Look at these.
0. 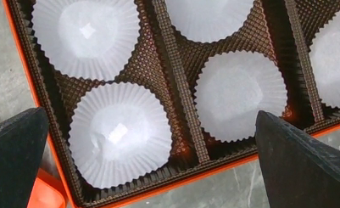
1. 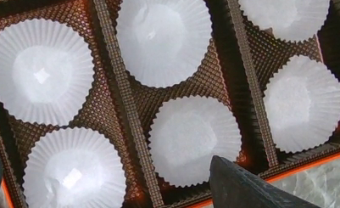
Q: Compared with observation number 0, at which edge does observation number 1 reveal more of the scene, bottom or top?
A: top
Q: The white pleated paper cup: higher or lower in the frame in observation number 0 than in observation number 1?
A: higher
